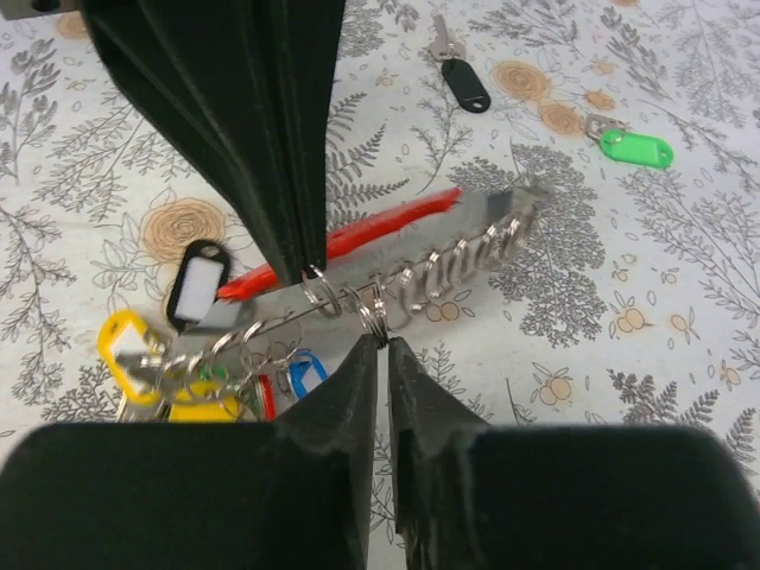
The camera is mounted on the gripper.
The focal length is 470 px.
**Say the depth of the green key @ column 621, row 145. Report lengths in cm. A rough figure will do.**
29 centimeters

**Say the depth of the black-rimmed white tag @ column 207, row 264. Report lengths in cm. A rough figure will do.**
22 centimeters

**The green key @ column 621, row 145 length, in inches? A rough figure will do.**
2 inches

